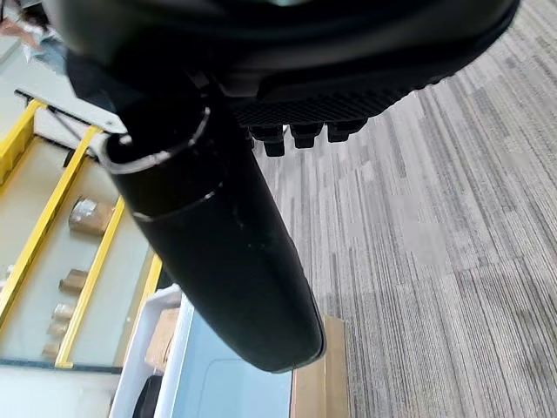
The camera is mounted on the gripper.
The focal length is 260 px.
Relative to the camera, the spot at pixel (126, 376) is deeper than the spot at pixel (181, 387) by 25.8 cm.
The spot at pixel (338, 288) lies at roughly 82.6 cm from the camera.
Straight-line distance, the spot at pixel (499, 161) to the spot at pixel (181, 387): 80.4 cm.
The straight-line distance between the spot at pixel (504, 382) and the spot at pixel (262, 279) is 63.4 cm.
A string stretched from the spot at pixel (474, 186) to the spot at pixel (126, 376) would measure 100.4 cm.
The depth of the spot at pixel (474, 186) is 61.7 cm.
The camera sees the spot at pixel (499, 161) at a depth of 59.7 cm.
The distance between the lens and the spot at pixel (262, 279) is 6.3 cm.
